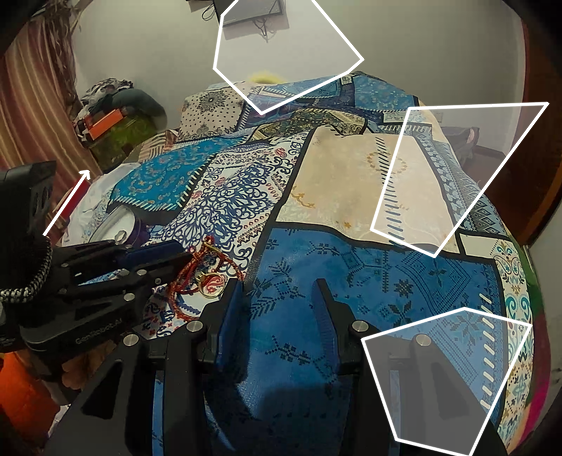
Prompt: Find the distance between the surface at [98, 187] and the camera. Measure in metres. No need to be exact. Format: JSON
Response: {"estimate_m": 0.72}

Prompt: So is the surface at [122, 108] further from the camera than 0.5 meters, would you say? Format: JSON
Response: {"estimate": true}

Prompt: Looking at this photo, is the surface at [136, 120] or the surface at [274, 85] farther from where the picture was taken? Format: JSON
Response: {"estimate": "surface at [136, 120]"}

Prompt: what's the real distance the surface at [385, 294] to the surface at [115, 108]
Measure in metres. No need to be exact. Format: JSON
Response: {"estimate_m": 1.81}

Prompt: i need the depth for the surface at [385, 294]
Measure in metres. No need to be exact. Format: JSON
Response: {"estimate_m": 0.12}

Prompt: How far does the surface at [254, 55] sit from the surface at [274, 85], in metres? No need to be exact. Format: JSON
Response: {"estimate_m": 0.77}

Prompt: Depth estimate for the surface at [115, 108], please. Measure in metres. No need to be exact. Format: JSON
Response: {"estimate_m": 1.07}

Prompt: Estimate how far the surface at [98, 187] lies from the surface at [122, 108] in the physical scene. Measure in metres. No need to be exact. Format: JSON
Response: {"estimate_m": 0.87}

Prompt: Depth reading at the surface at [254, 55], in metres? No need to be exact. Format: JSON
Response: {"estimate_m": 1.06}

